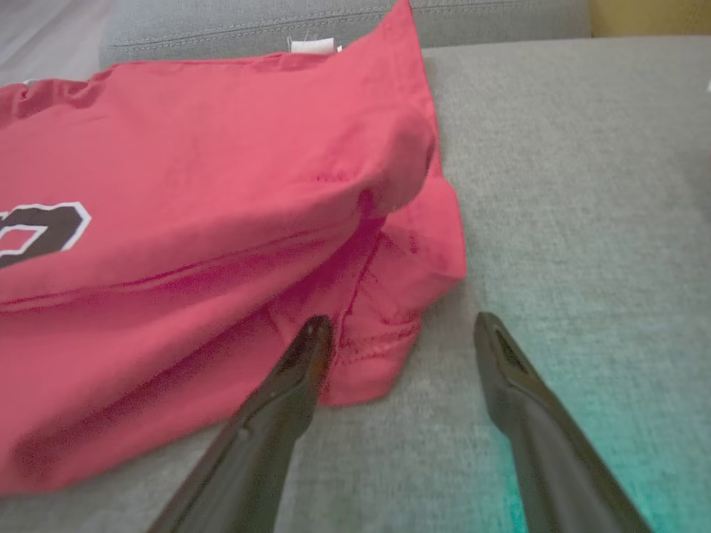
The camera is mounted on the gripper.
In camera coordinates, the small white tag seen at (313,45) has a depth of 231 mm.
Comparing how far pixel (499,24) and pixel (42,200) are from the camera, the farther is pixel (499,24).
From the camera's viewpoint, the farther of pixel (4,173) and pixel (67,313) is pixel (4,173).
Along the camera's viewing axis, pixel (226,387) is 101 mm out.
